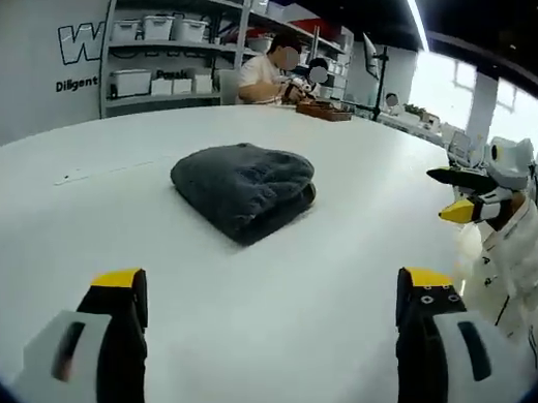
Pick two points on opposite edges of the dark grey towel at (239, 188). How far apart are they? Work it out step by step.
Physical span ≈ 16.4 cm
Edge pixels: (199, 210), (300, 156)
Apparent span = √((300 - 199)² + (210 - 156)²) = 115 px
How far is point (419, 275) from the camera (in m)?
0.086
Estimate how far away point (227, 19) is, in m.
2.623
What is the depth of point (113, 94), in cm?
175.1
